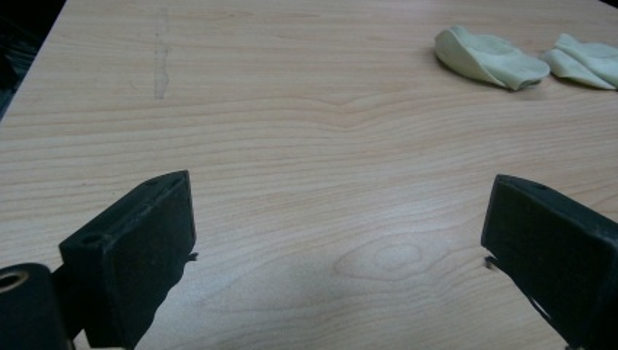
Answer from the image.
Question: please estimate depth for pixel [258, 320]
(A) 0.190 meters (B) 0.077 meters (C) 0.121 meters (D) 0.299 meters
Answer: (C) 0.121 meters

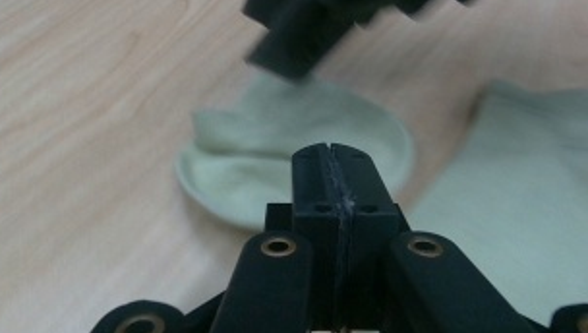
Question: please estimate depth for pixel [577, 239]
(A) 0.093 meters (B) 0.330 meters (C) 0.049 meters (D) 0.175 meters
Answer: (D) 0.175 meters

